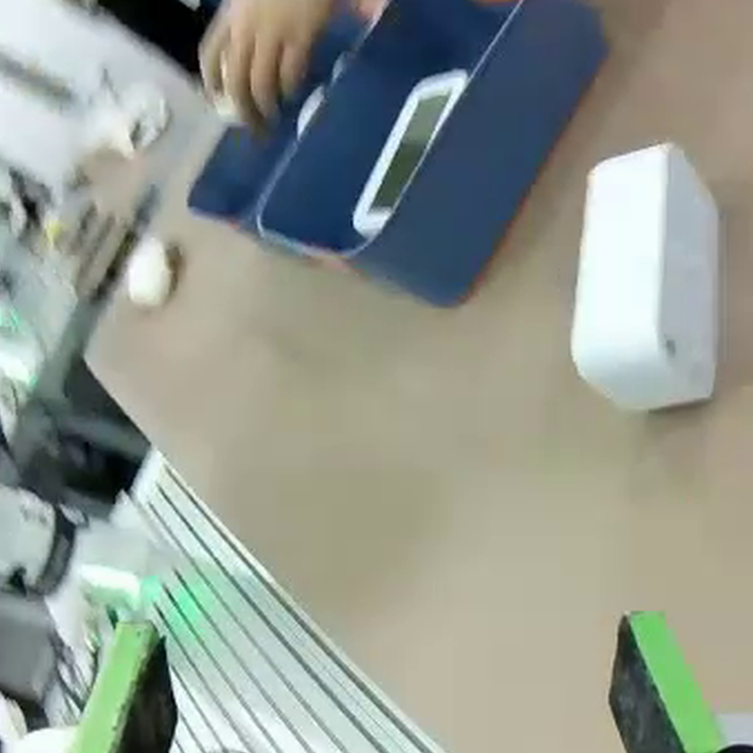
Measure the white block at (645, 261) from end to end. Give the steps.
Physical span ≈ 13.9 cm
Edges: (645, 149), (645, 409)
Span in pixels = 409 - 149 = 260 px
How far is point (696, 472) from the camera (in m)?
0.399
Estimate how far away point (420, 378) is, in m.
0.575
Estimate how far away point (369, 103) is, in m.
0.664
